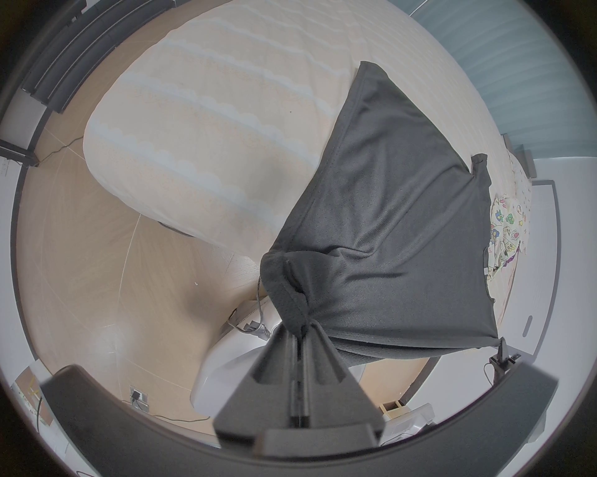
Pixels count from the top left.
Is the point at (169, 135) at less than 28 cm from the camera? (Y/N)
Y
Which one is closer up, the point at (419, 193) or the point at (265, 95)?
point at (265, 95)
So how far is the point at (162, 157) from the point at (180, 339) (cm)? Digits only.
71.3
